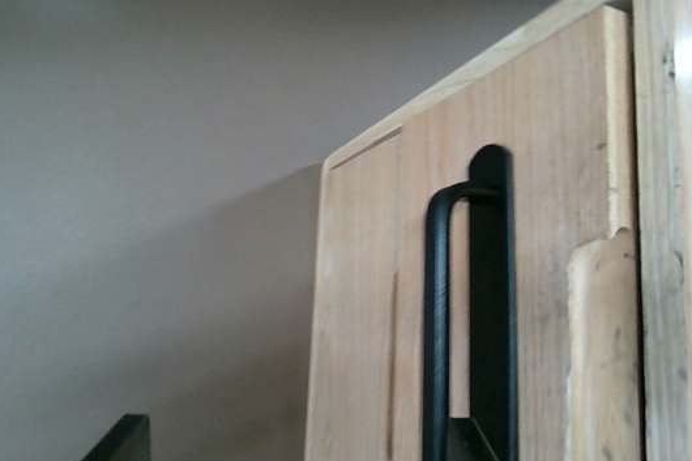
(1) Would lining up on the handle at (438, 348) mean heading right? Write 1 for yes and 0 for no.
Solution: 1
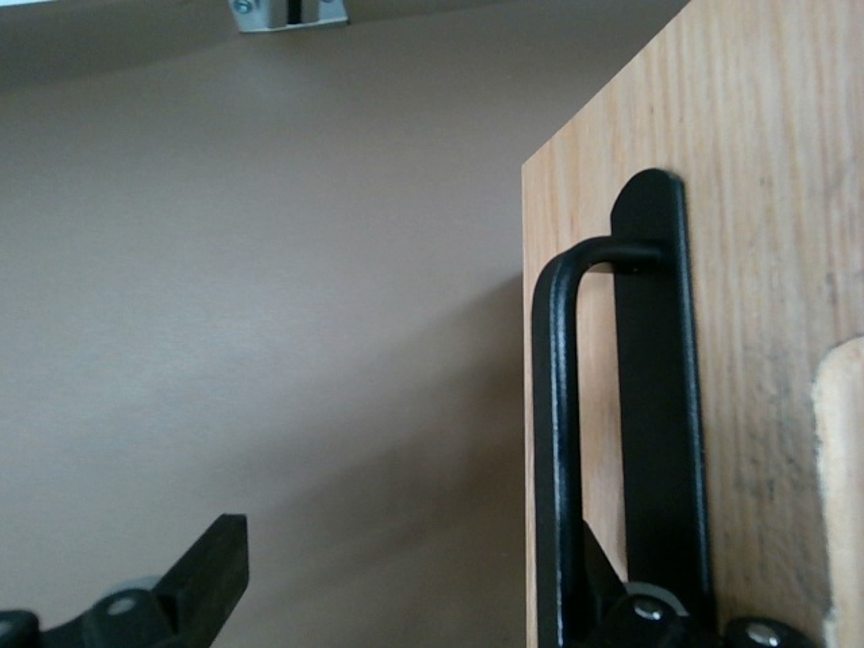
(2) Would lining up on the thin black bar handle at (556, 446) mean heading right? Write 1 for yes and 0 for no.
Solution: 1
